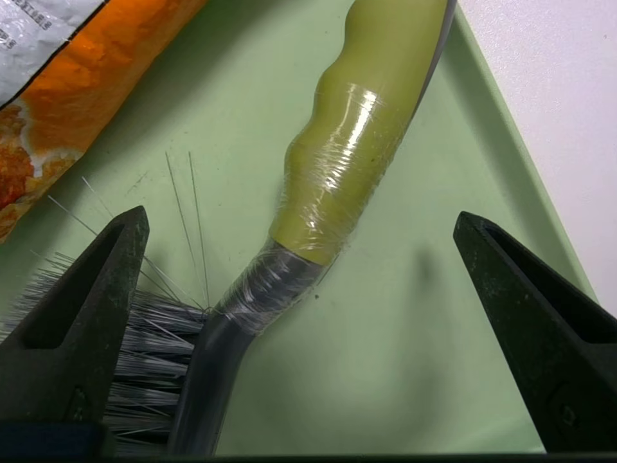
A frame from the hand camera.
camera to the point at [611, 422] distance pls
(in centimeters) 7.0 cm.
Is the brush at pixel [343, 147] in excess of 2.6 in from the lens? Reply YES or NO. YES.
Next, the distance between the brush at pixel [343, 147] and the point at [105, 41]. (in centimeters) 6.8 cm.
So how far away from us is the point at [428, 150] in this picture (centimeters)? 15.3 cm.
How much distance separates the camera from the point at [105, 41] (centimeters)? 10.2 cm.
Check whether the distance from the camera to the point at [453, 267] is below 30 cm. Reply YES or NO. YES.
